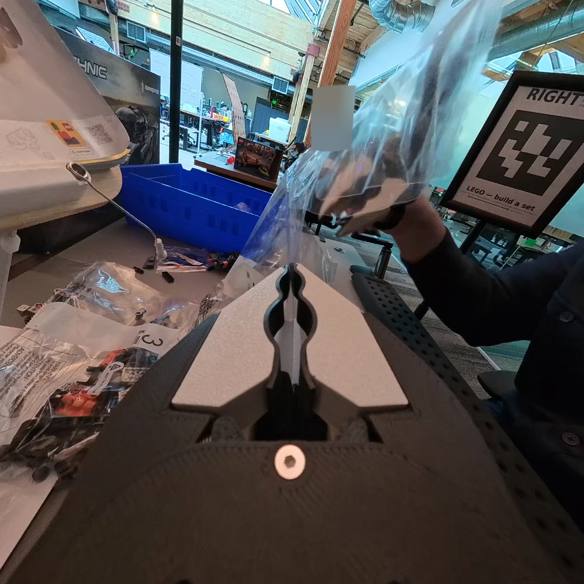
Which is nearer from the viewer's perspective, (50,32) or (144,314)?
(50,32)

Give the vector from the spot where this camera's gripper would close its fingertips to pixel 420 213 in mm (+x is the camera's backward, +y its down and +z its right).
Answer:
(-183, -91, 176)

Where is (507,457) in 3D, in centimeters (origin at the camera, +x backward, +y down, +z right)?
(-25.3, 17.1, 22.2)

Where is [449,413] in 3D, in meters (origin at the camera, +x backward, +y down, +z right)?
(-0.062, 0.030, 0.039)

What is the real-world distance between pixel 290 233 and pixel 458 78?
16.2 cm

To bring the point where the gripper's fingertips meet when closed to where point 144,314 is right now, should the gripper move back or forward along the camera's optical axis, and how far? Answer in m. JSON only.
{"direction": "forward", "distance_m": 0.143}

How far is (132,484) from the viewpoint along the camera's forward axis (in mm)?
46

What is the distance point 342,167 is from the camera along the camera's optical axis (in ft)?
0.807

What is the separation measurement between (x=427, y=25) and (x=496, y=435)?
532.3 centimetres

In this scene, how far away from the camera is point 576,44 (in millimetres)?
2757

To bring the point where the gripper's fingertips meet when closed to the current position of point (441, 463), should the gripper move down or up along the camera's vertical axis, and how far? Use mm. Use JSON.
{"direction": "down", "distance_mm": 52}

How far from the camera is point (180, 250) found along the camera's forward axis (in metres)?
0.454

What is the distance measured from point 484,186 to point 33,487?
93.5 cm

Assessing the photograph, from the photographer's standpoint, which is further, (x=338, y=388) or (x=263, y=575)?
(x=338, y=388)

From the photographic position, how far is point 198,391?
0.067m

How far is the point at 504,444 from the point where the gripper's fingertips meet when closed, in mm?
316

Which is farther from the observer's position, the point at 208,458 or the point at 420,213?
the point at 420,213

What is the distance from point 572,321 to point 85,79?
555 millimetres

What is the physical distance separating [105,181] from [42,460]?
0.658ft

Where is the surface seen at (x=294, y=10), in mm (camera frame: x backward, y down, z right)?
(-4905, -5642, 46)

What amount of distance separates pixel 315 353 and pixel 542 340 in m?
0.449

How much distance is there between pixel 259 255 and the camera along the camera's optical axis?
17.9 cm

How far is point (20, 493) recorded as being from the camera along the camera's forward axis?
151 millimetres

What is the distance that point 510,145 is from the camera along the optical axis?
600mm

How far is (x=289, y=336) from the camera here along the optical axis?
174 millimetres

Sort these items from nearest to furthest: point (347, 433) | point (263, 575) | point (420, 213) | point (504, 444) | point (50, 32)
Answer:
point (263, 575) < point (347, 433) < point (50, 32) < point (504, 444) < point (420, 213)

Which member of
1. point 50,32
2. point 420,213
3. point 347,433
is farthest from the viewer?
point 420,213
